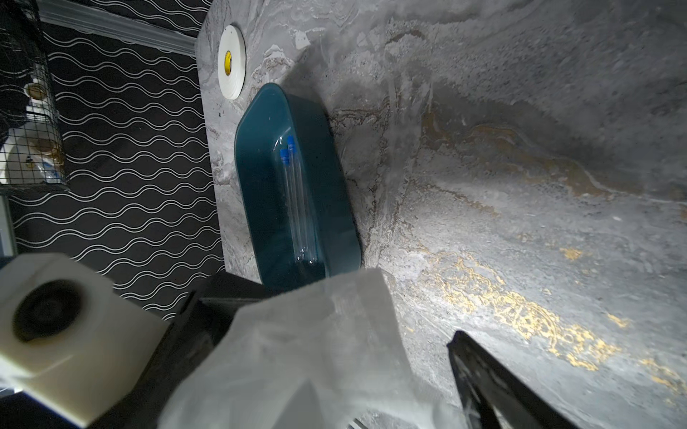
Q1. can u tell if the teal tray near (x=245, y=155) is left or right of gripper
a. left
b. right
A1. a

Q2. Work out how far the teal tray near (x=245, y=155) is from the camera's viewpoint.
a. 9 inches
b. 14 inches
A2. b

